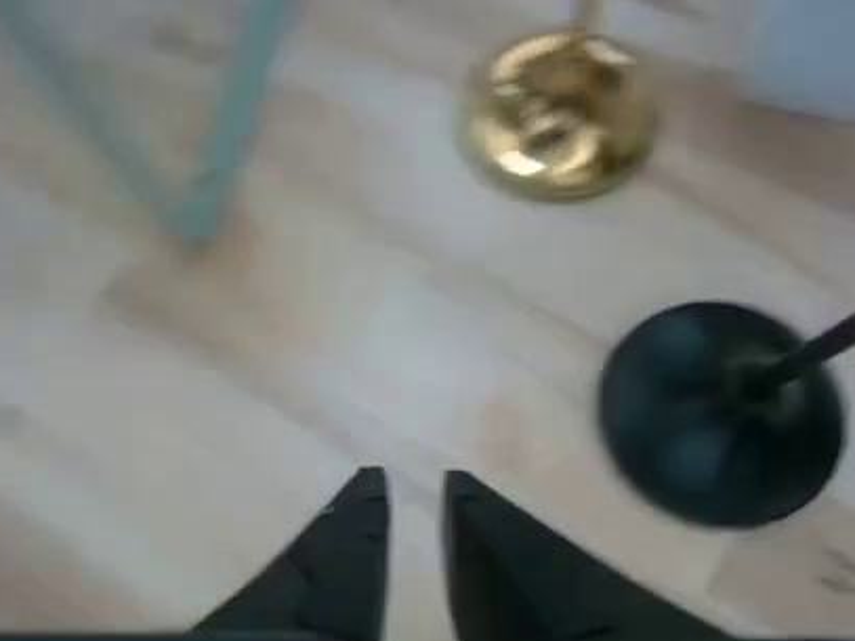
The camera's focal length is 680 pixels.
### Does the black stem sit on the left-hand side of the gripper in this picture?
no

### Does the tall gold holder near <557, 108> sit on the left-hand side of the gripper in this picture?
no

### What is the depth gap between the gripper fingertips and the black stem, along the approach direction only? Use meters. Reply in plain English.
Only counting the approach direction, the black stem is forward of the fingertip plane by 0.042 m.

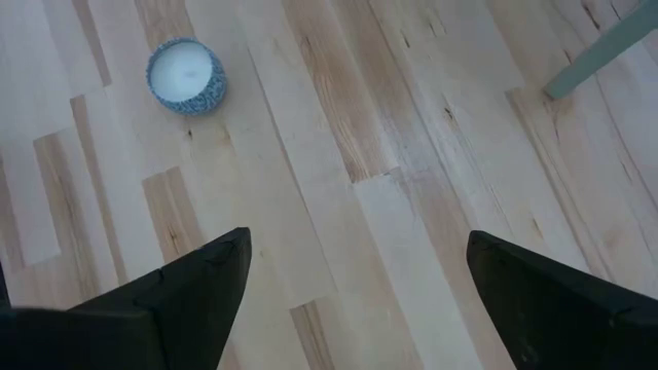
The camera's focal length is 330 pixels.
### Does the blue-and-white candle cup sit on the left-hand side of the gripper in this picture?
yes

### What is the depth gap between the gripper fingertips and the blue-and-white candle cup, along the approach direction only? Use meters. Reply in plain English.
Only counting the approach direction, the blue-and-white candle cup is forward of the fingertip plane by 0.199 m.

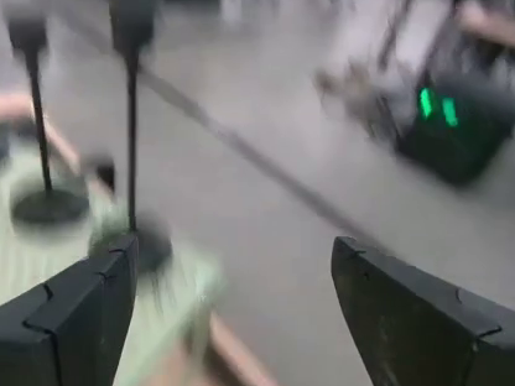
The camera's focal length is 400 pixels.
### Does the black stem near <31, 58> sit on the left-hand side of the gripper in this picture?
yes

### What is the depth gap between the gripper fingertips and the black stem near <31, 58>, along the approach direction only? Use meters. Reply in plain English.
Only counting the approach direction, the black stem near <31, 58> is forward of the fingertip plane by 0.182 m.

